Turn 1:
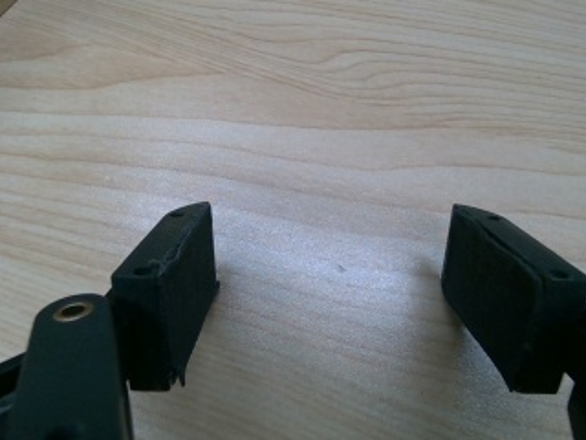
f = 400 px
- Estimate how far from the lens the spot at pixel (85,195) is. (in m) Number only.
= 0.119
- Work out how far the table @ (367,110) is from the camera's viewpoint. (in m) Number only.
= 0.135
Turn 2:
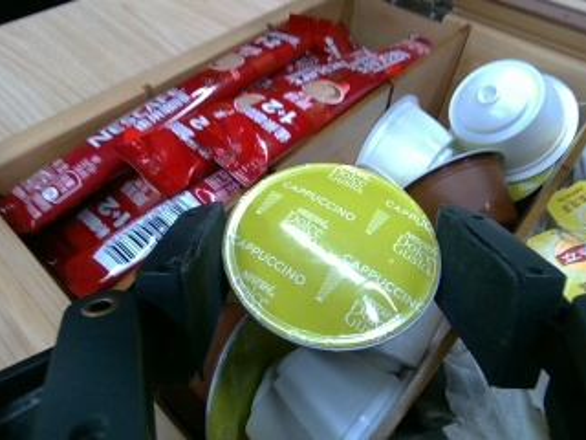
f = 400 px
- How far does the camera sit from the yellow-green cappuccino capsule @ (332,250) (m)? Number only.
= 0.084
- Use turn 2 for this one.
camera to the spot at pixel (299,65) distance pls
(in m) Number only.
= 0.181
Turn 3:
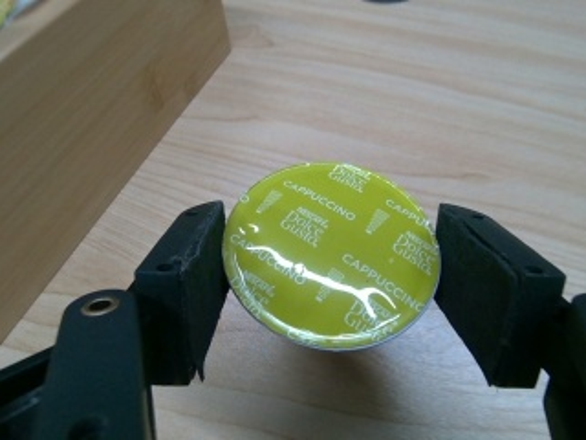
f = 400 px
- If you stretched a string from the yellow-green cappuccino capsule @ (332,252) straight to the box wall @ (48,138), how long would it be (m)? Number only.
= 0.116
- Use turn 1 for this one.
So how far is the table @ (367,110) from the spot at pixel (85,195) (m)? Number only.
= 0.094
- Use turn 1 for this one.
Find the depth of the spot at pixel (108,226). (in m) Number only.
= 0.114
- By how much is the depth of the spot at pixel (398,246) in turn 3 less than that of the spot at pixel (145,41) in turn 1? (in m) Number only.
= 0.069
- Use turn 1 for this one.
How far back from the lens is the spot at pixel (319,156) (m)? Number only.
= 0.126
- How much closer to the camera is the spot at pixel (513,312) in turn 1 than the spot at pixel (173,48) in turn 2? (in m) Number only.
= 0.243
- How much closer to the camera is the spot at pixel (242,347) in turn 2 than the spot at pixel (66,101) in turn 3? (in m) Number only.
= 0.036
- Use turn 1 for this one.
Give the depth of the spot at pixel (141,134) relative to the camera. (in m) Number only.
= 0.130
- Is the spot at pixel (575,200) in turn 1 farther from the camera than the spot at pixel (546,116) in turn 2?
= no
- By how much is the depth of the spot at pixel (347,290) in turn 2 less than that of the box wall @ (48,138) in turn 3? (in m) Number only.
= 0.061
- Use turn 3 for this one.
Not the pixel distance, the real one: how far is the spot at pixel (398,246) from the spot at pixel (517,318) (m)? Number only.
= 0.026
